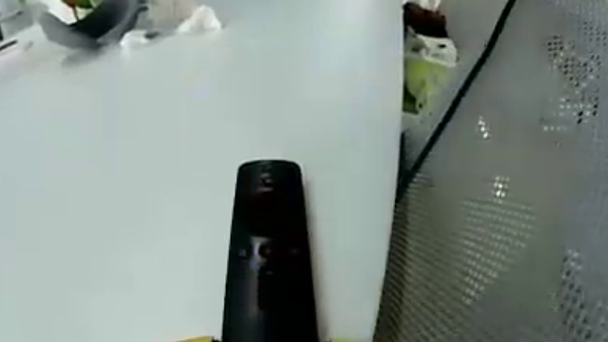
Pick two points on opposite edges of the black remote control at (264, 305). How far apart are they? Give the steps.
True span: about 3.4 cm
Edge pixels: (224, 305), (314, 305)
Apparent span = 314 - 224 = 90 px
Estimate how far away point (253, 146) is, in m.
0.230
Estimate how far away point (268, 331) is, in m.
0.106
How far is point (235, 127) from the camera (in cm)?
24.9
